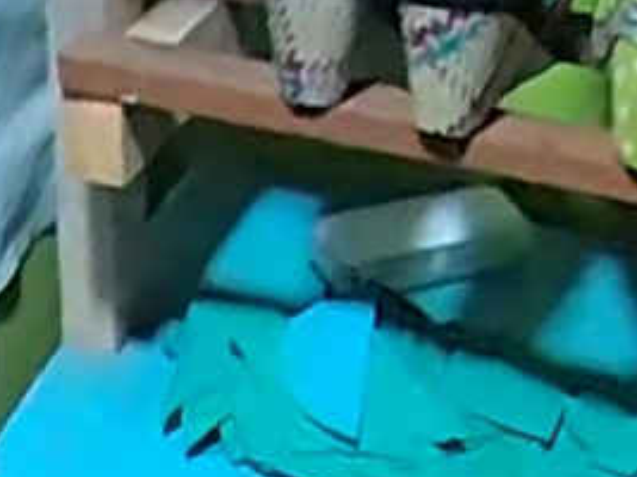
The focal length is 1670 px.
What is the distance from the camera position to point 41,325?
1073 millimetres

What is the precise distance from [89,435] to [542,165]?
32.9cm

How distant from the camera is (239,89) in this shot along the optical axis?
0.828m

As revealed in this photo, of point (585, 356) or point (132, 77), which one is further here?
point (585, 356)

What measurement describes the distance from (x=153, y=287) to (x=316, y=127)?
28.7 cm

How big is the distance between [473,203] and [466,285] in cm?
5.8

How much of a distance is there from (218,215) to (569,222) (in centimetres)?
25.9

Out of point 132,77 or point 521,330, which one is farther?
point 521,330

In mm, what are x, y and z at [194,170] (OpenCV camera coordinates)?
(-81, -44, 1096)

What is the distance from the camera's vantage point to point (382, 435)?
0.952 m

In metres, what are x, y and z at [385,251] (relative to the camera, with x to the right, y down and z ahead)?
(0.046, 0.009, 1.141)

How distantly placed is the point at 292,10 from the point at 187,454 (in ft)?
1.004

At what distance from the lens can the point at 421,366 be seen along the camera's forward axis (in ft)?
3.278

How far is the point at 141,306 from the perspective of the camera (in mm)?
1105

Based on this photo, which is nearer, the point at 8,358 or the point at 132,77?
the point at 132,77

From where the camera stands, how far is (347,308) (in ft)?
3.295

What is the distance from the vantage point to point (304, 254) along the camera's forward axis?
44.20 inches

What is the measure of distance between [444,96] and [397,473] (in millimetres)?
245

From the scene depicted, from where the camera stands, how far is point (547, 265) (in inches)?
45.23

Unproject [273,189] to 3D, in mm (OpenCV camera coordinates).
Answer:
(-30, -33, 1130)

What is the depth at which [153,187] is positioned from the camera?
1.097 m
